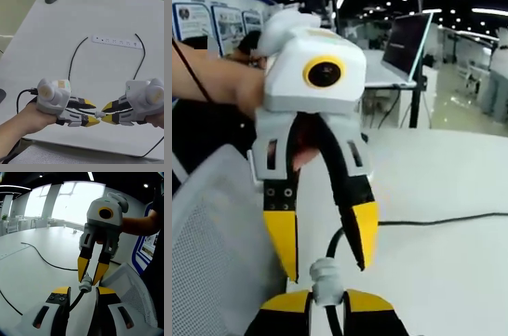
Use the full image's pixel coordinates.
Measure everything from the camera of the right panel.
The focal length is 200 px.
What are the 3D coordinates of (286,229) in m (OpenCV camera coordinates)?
(-0.035, 0.039, 0.119)

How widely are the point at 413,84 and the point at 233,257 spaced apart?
59.8cm

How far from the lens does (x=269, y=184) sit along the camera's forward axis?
0.406 ft

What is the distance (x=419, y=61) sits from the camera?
0.59 m

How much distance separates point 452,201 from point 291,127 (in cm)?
36.0

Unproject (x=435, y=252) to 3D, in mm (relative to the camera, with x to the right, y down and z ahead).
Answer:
(162, 132, 275)

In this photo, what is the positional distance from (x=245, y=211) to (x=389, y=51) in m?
0.74

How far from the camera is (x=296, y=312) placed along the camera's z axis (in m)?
0.07

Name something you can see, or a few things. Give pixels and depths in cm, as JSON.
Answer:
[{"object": "chair", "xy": [200, 271], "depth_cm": 17.5}]

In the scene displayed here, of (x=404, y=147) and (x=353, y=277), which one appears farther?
(x=404, y=147)

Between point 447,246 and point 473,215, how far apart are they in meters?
0.11

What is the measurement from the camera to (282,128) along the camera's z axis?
13.9 cm

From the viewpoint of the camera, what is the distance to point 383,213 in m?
0.34

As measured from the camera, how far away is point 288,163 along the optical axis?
0.14 meters

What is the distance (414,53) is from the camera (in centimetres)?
46.7

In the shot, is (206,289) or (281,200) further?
(206,289)

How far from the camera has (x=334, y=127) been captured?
0.15 metres

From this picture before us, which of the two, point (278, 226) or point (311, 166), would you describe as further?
point (311, 166)
